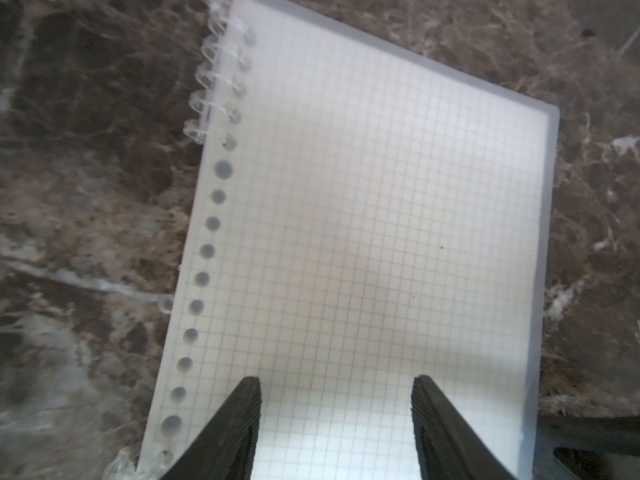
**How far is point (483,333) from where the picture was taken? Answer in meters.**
Approximately 0.119 m

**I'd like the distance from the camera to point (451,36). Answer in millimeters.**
Approximately 125 mm

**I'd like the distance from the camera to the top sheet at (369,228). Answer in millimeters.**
Approximately 114 mm

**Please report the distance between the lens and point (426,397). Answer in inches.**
Approximately 3.2 in

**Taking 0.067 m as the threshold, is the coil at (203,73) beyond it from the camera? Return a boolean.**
True

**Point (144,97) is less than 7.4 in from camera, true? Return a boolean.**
True

